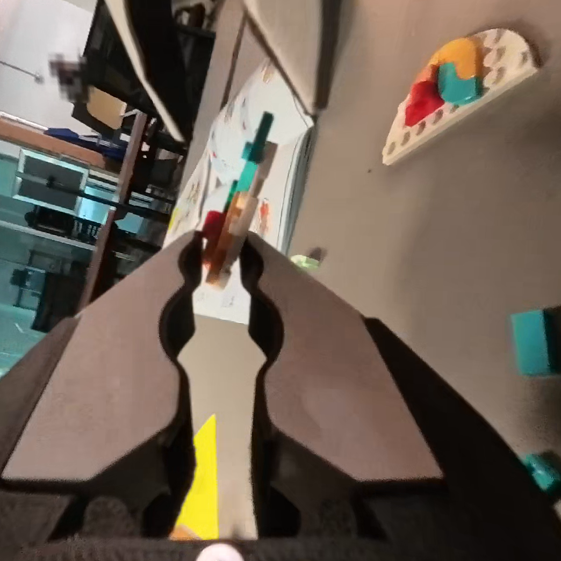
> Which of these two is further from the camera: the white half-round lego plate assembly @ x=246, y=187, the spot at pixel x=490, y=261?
The spot at pixel x=490, y=261
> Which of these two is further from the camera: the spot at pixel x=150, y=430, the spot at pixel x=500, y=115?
The spot at pixel x=500, y=115
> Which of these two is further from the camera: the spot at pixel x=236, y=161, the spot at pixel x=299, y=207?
The spot at pixel x=236, y=161
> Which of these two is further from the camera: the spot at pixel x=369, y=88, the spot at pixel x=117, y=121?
The spot at pixel x=117, y=121
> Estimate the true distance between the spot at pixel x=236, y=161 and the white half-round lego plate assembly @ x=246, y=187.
Around 28 centimeters
